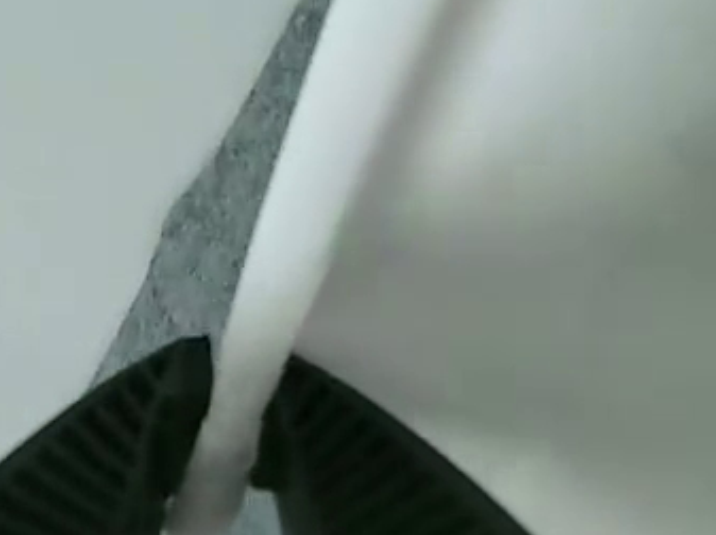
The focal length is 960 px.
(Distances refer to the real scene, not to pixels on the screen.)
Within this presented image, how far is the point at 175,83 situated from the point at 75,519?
0.775 feet

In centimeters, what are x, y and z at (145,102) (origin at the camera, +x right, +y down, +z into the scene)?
(-7.1, -5.5, 31.4)

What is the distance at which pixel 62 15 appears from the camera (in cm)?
28.6

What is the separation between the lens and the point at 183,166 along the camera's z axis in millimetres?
331

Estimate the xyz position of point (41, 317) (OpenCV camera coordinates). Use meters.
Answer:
(-0.114, 0.018, 0.340)

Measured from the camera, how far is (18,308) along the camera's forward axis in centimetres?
33.5

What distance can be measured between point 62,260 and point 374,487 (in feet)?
0.825

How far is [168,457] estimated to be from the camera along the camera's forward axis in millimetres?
117

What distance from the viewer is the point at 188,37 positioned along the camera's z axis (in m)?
0.306

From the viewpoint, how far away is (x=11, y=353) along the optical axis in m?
0.344

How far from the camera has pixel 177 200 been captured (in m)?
0.338

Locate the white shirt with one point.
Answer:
(619, 115)

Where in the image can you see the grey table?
(211, 223)

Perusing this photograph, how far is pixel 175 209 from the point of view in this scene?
339mm

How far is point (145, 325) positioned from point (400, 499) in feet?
0.852
